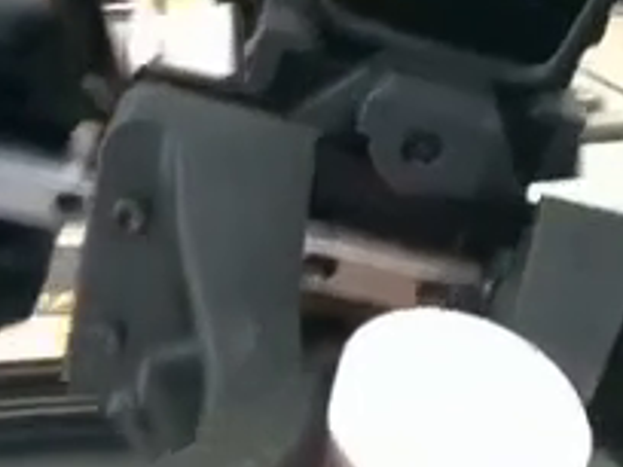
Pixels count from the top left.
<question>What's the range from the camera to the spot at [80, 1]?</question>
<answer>16.2 cm</answer>
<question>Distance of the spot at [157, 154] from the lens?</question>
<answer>15.2 cm</answer>
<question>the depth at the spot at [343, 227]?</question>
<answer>17.6 cm</answer>
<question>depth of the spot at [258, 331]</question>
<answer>14.5 cm</answer>
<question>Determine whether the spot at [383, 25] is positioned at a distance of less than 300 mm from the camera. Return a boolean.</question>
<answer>true</answer>
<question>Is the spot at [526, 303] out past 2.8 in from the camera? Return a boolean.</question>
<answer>true</answer>
